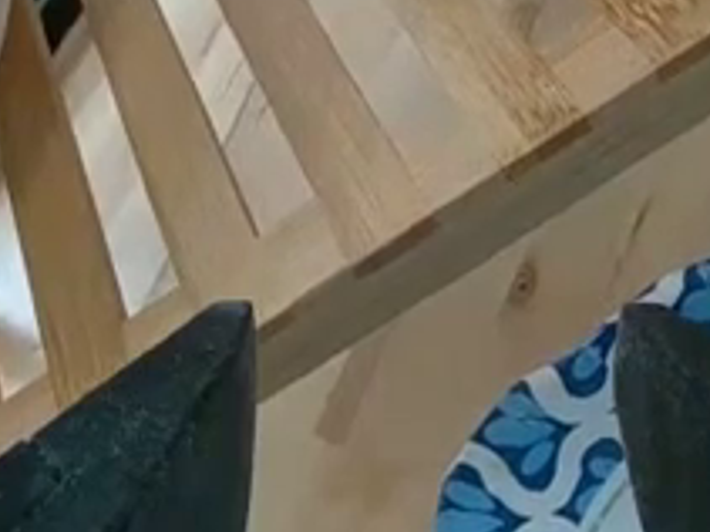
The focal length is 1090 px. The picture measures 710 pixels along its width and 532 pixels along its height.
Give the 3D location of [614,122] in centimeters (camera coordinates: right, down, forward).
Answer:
(4.0, -2.2, 16.8)

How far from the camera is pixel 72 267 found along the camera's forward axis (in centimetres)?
19.4

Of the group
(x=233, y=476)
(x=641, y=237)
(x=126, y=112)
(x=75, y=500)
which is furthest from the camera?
(x=641, y=237)

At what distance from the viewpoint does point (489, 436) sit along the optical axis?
28.4 cm

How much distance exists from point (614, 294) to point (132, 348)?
20.4 centimetres

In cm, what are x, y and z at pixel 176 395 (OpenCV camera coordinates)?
(-1.4, 1.0, 8.3)

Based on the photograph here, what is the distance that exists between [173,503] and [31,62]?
0.559 ft

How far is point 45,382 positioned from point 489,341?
195 mm

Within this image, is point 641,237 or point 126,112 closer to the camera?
point 126,112

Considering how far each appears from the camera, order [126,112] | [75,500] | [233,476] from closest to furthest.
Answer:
[75,500] < [233,476] < [126,112]

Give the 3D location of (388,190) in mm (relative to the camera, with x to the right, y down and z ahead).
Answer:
(5, -12, 173)

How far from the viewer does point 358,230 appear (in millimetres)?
172

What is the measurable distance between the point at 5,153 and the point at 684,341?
158mm

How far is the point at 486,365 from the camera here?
351 millimetres

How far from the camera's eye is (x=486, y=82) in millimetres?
174

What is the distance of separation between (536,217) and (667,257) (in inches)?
7.11

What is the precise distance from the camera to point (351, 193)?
176mm

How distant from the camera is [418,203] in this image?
170 mm

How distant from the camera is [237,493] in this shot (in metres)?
0.10

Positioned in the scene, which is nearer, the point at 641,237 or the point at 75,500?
the point at 75,500

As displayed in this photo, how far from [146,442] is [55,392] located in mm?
111

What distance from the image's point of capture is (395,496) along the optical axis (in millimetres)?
342
